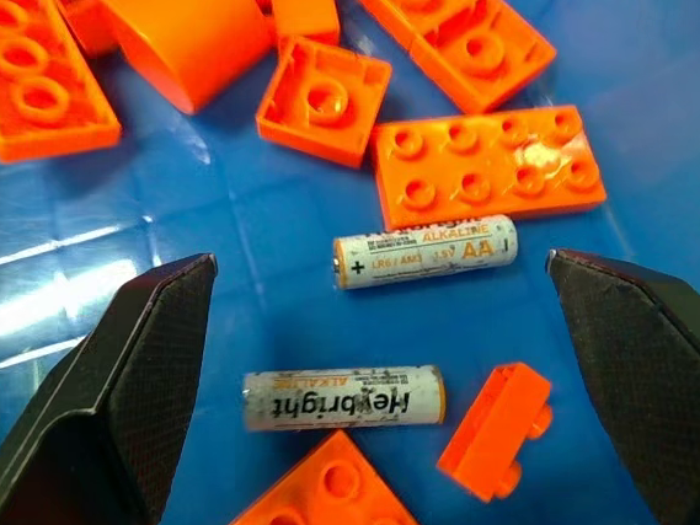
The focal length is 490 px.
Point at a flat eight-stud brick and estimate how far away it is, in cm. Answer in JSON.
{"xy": [486, 178], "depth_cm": 13.0}
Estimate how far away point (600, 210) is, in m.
0.141
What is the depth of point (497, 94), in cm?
14.1
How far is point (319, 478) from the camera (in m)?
0.106
